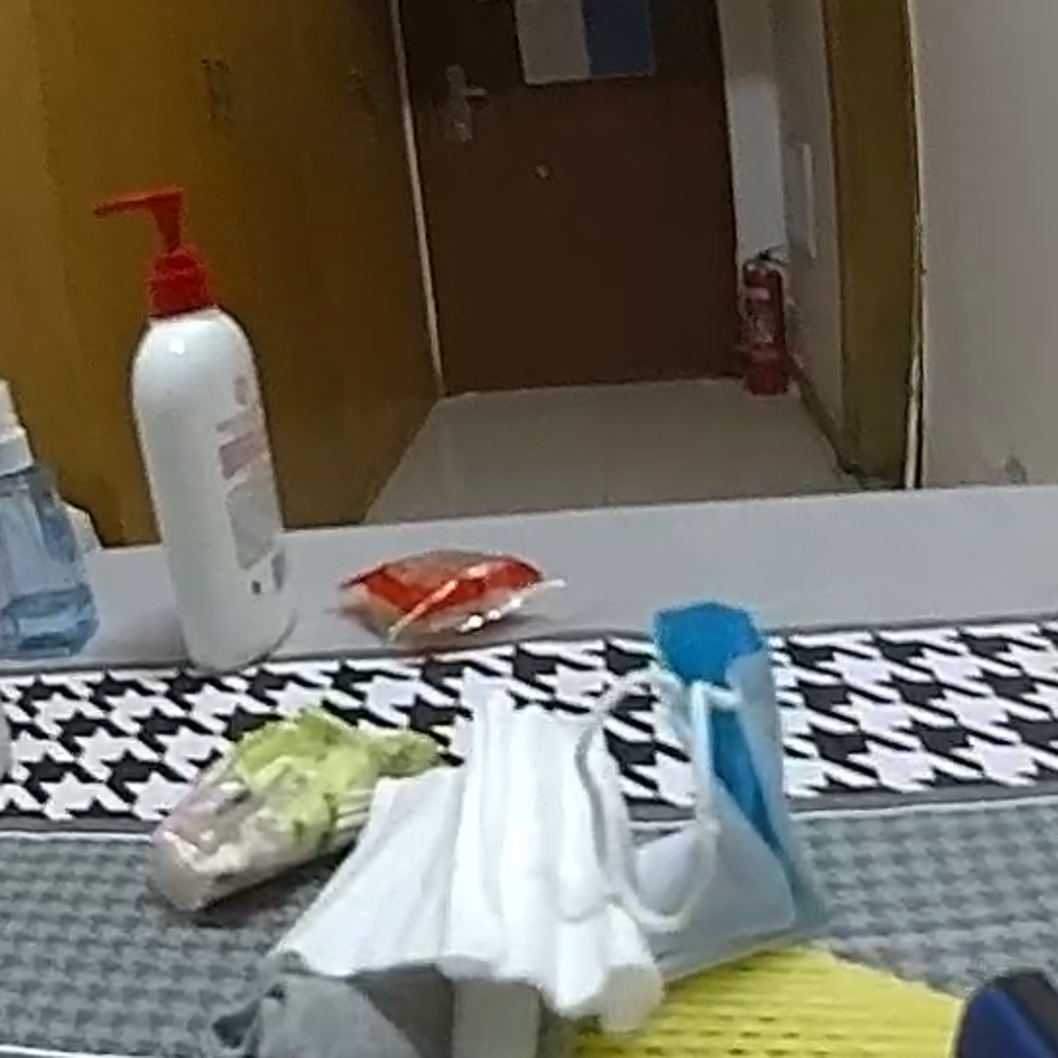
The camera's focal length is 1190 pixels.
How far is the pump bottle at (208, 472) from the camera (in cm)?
49.5
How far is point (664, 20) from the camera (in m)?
3.450
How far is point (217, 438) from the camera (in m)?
0.462
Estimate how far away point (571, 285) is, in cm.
389.1
